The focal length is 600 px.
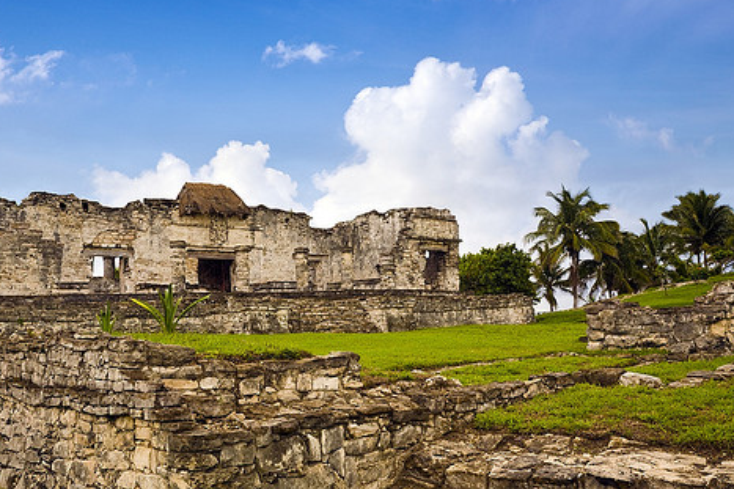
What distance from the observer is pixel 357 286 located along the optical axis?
89.4 ft

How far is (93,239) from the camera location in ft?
71.1

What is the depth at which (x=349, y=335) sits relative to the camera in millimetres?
14967

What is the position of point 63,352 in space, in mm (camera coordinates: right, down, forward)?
(-3151, 1128, 6005)

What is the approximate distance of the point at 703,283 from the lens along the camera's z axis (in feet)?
84.5

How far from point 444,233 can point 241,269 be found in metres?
9.07

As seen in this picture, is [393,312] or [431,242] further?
[431,242]

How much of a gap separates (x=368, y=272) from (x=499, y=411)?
67.3ft

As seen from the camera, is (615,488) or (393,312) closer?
(615,488)

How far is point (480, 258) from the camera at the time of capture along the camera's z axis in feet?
122

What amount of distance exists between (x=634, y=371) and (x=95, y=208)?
1930 cm

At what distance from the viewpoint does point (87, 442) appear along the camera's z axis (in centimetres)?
535

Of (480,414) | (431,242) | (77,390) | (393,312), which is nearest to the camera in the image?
(77,390)

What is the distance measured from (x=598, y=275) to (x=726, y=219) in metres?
9.93

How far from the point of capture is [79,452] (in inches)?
214

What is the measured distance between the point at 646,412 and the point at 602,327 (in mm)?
6890

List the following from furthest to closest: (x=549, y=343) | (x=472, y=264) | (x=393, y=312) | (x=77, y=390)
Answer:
(x=472, y=264) → (x=393, y=312) → (x=549, y=343) → (x=77, y=390)

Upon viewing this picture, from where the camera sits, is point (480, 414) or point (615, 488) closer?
point (615, 488)

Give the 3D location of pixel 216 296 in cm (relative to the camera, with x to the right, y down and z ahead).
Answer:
(-401, 138, 1573)

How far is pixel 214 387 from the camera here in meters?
5.27

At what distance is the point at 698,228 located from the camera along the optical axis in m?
39.0

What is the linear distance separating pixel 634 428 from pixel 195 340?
470 centimetres

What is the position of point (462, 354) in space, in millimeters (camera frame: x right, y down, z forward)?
(1679, 1953, 10805)
